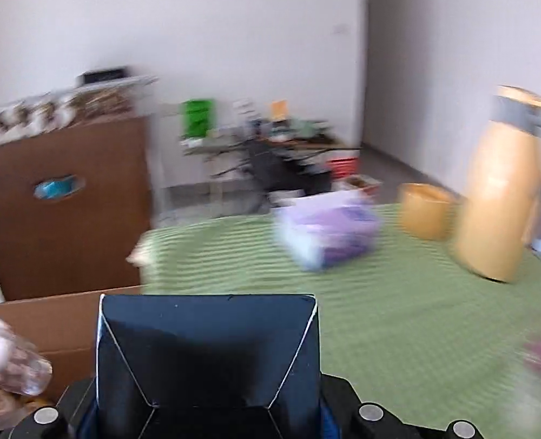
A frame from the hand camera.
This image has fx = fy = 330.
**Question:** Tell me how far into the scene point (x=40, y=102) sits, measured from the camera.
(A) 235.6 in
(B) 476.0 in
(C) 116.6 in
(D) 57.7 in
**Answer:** D

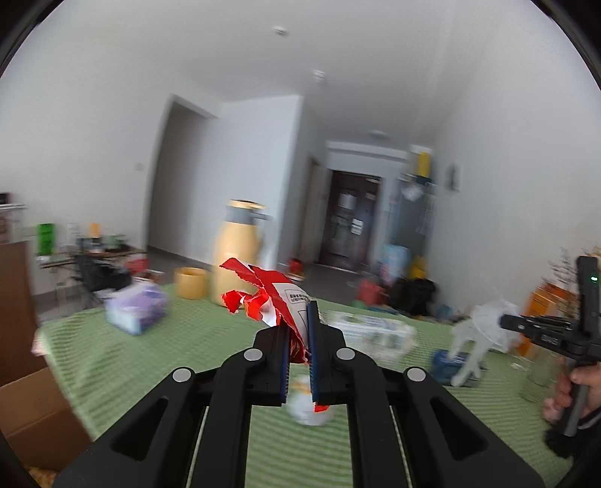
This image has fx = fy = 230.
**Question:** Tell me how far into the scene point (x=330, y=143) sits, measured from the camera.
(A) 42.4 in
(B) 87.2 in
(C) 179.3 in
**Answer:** C

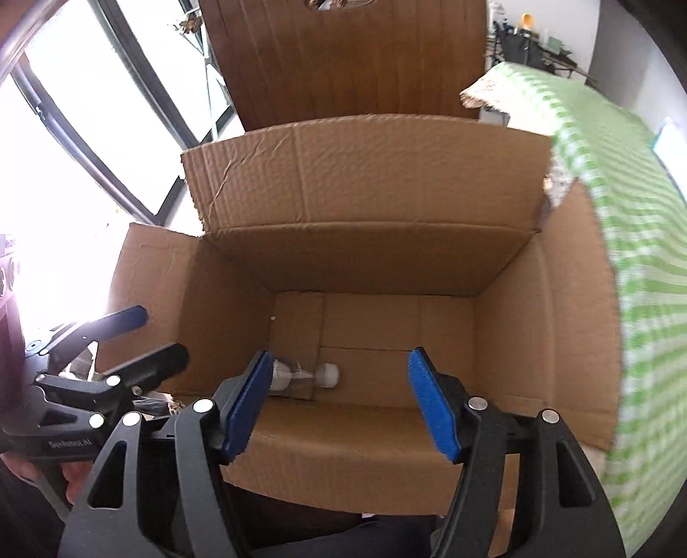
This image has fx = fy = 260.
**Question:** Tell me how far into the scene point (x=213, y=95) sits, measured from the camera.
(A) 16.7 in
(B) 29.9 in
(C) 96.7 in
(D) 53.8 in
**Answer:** D

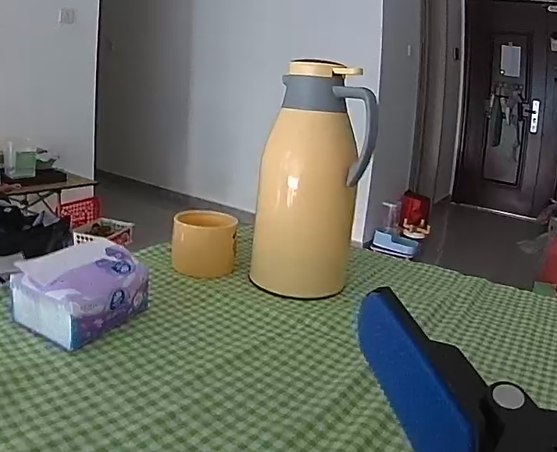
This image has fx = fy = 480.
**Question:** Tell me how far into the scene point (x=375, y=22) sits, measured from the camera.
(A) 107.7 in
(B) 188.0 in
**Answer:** A

